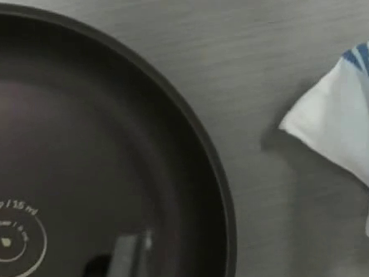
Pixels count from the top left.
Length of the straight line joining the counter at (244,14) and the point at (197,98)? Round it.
7 cm

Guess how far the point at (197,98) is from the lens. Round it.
45 cm

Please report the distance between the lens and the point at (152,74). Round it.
40 cm

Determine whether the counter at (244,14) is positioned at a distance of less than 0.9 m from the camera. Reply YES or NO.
YES

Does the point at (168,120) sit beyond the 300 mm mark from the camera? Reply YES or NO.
YES

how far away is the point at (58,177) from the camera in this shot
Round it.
44 cm

